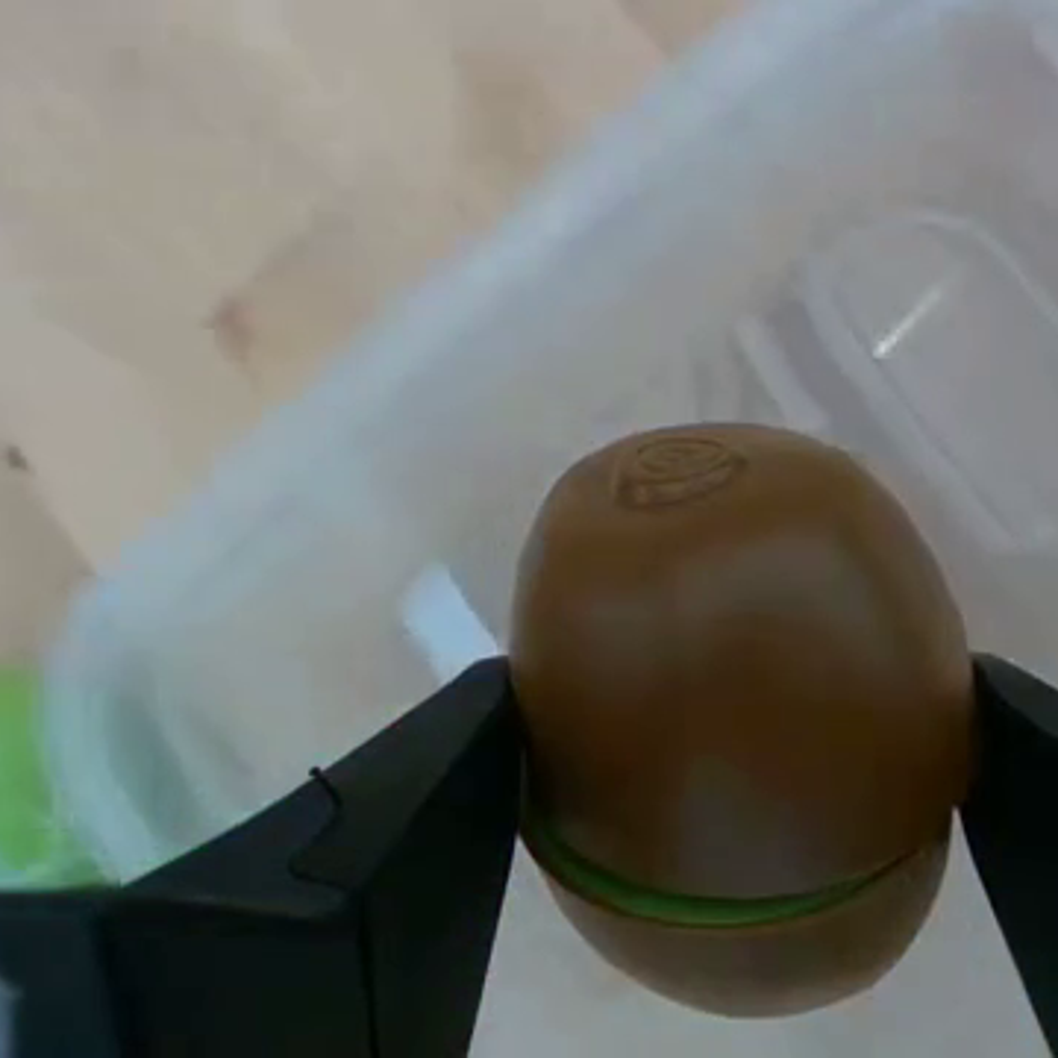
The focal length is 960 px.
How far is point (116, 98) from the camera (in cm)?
17.3
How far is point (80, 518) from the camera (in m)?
0.178
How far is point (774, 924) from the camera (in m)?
0.083
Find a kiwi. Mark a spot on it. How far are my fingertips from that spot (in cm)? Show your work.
Where the fingertips would meet: pixel (736, 697), depth ≈ 10.9 cm
Kiwi: pixel (742, 706), depth ≈ 8.0 cm
Ahead = object depth − fingertip depth = 8.0 − 10.9 = -2.9 cm
Right of the fingertips ≈ -0.2 cm
Down from the fingertips ≈ -0.4 cm
Straight-line distance = √(ahead² + right² + down²) = √((-2.9)² + (-0.2)² + (-0.4)²) = 2.9 cm
